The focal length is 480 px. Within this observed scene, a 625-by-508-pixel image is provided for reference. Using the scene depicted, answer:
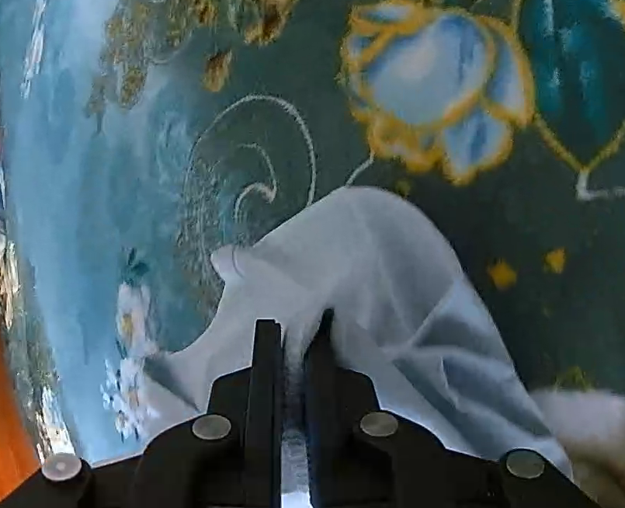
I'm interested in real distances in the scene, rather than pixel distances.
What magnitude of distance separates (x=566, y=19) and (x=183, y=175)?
23.9 centimetres

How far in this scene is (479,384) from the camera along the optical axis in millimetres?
141

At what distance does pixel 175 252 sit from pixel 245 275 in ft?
0.408

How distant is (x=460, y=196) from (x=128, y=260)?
0.985ft

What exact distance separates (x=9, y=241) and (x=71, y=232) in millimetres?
508

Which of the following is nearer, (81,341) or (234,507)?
(234,507)

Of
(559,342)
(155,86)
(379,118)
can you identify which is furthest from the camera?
(155,86)

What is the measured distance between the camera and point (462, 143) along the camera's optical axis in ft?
0.502

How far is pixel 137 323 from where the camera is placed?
1.250 feet

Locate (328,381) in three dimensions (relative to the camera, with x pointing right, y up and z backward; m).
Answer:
(0.004, -0.027, -0.101)

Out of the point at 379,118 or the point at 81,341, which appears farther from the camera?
the point at 81,341

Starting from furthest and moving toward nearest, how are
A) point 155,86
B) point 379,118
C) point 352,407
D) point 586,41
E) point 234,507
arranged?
point 155,86 → point 379,118 → point 586,41 → point 352,407 → point 234,507

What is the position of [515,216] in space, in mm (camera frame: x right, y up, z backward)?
(65, 11, -143)

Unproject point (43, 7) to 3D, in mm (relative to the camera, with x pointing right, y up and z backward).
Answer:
(-406, 368, -566)

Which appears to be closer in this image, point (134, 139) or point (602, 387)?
point (602, 387)

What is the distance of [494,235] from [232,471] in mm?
111

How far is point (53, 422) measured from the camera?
0.752 meters

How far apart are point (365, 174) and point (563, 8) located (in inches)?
3.91

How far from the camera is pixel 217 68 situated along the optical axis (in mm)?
253

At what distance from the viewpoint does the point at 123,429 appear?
45.9 cm

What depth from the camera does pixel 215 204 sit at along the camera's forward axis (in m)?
0.269

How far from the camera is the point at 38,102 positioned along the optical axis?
23.02 inches

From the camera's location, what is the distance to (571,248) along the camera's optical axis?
130 mm
